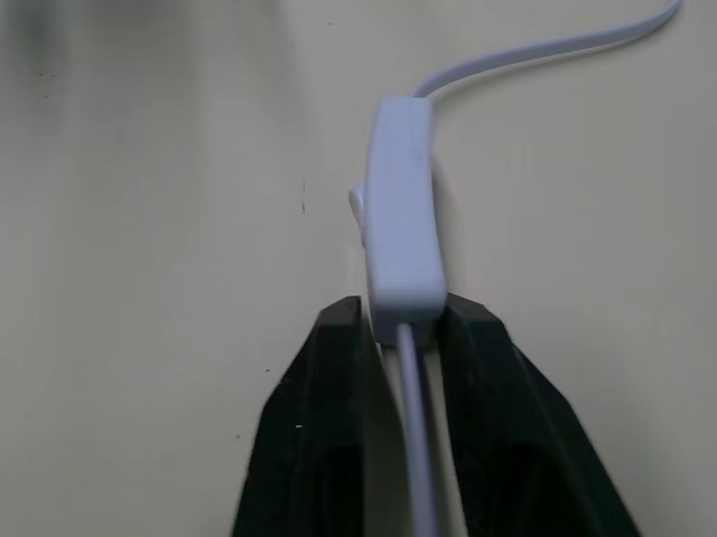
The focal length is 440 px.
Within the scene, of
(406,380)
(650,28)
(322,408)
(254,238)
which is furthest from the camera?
(650,28)

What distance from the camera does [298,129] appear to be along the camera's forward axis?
0.464 feet

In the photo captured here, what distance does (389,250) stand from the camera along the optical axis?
8.8 cm

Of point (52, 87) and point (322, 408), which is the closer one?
point (322, 408)

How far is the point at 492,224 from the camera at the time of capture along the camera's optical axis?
120mm

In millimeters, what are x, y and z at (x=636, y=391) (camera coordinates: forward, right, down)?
(101, 66, 28)

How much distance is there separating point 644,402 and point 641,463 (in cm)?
1.4

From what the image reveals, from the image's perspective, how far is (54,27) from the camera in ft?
0.54

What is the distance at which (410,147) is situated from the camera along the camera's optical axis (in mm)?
100

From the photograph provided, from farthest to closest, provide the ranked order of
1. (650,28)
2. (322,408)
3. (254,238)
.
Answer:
(650,28)
(254,238)
(322,408)

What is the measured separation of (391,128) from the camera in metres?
0.10

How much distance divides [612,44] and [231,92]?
5.31 inches

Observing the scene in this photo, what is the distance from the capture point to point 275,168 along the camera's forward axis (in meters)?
0.13

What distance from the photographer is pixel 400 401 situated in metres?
0.09

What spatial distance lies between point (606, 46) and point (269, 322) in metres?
0.15

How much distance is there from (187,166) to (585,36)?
14.1 centimetres

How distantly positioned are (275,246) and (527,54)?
0.359 ft

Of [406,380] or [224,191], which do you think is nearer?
[406,380]

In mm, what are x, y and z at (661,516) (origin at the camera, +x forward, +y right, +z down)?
(90, 64, 51)

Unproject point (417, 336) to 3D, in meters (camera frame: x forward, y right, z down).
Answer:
(0.091, 0.013, 0.014)

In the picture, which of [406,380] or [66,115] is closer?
[406,380]

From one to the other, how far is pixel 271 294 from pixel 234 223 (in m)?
0.03

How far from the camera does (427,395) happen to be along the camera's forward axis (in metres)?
0.10
